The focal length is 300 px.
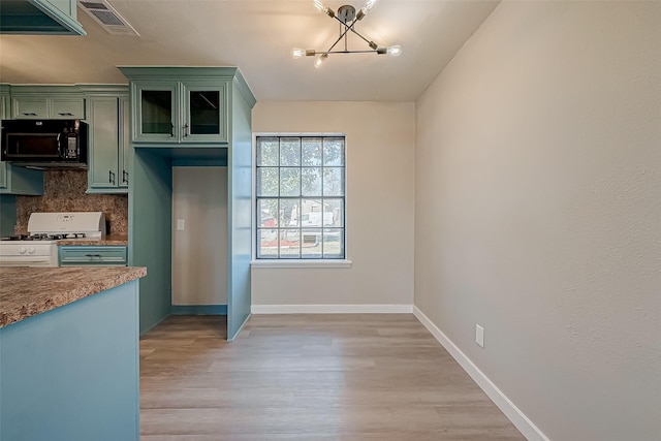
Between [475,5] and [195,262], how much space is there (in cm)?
357

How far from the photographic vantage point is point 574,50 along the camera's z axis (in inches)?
50.7

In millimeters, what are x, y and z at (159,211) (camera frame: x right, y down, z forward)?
(-1860, -101, 3238)

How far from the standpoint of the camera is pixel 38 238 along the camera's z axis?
2883 mm

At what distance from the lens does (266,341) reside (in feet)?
9.13

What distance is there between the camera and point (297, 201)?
3.71m

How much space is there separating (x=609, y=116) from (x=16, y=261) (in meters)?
4.26

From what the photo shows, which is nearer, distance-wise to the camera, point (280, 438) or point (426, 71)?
point (280, 438)

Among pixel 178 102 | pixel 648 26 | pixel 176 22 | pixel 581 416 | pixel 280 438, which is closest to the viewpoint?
pixel 648 26

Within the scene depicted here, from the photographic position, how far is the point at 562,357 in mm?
1345

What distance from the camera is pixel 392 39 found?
2279 millimetres

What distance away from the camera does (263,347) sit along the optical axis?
2.65 m

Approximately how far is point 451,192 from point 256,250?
2349mm

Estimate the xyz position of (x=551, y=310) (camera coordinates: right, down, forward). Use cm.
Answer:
(105, 43, 142)

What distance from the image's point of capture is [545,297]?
1.45 metres

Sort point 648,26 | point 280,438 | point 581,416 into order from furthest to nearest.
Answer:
point 280,438 > point 581,416 > point 648,26

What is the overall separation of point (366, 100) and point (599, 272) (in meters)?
2.92

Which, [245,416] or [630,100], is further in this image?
[245,416]

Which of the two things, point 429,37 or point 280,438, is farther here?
point 429,37

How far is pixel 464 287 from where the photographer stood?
2.30 metres

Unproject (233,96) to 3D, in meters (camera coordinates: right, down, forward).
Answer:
(-0.90, -1.16, 2.78)

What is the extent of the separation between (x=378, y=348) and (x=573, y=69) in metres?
2.33

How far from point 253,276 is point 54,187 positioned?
95.3 inches
